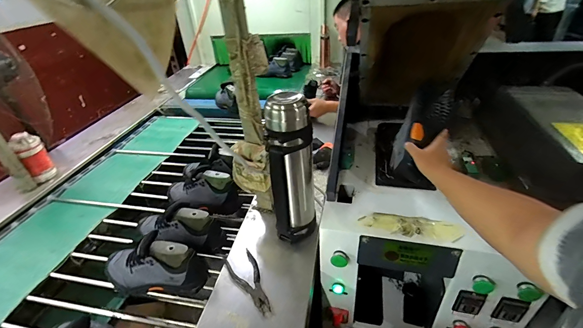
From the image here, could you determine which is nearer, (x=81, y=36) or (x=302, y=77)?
(x=81, y=36)

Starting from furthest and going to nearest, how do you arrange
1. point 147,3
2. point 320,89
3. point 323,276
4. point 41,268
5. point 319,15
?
point 319,15 → point 320,89 → point 41,268 → point 323,276 → point 147,3

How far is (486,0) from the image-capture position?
1.827 feet

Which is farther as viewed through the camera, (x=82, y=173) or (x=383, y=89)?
(x=82, y=173)

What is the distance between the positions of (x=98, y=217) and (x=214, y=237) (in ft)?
1.668

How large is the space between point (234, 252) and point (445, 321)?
1.934 feet

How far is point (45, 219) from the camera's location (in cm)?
107.1

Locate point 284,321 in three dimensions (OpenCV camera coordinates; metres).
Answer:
(-0.016, 0.362, 0.662)

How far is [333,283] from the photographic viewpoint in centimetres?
77.5

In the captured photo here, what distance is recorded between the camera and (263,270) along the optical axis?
75.2cm

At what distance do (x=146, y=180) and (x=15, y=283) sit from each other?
0.516 meters

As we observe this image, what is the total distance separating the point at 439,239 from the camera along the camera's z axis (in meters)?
0.617

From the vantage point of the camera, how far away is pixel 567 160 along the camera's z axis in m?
0.605

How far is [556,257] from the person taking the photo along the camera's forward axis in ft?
1.065

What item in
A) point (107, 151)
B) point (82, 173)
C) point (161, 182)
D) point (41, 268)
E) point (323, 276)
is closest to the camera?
point (323, 276)

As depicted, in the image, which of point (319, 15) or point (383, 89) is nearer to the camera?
point (383, 89)

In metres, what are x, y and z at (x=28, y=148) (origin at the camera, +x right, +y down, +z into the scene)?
(-1.038, -0.061, 1.137)

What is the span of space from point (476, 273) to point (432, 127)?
0.352 m

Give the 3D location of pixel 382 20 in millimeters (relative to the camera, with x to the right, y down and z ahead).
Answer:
(206, -324, 650)

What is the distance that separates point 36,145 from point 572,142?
1.738m

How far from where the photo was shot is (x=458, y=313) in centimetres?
71.4

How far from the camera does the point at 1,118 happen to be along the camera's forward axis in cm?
142.5

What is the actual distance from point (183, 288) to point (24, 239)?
675mm
